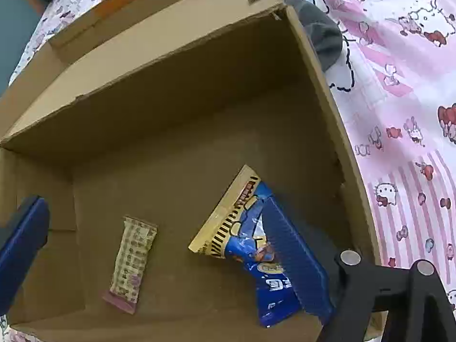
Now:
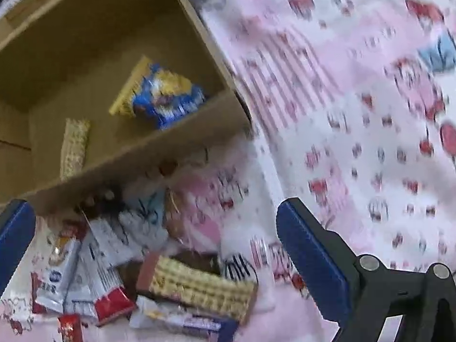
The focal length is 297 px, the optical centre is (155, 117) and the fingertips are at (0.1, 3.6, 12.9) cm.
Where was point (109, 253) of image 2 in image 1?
out of view
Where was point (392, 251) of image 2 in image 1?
out of view
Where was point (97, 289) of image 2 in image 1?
out of view
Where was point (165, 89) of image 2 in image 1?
[274, 242]
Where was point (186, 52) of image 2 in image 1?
[303, 167]
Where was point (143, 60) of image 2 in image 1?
[244, 174]
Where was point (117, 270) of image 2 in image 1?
out of view
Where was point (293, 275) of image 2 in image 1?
out of view
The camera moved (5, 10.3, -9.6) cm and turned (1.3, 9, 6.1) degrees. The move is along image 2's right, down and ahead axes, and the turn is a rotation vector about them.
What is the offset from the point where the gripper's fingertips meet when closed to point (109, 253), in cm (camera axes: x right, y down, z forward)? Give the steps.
Match in image 1: out of view, so can't triangulate
Depth by eye ≈ 25.2 cm
Right of the camera ≈ -4.2 cm
Down from the camera ≈ 12.6 cm
Offset = (right, down, depth) − fingertips = (-4.2, 12.6, 25.2) − (0.1, 3.6, 12.9) = (-4.3, 9.0, 12.3) cm
Would the fingertips close on that exact spot? no
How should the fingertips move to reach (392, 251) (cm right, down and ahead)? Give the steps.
Match in image 1: out of view, so can't triangulate
Depth by eye ≈ 14.8 cm
Right of the camera ≈ 17.4 cm
Down from the camera ≈ 9.9 cm
Offset = (right, down, depth) − fingertips = (17.4, 9.9, 14.8) − (0.1, 3.6, 12.9) = (17.3, 6.3, 1.9) cm
Would the fingertips close on that exact spot? no
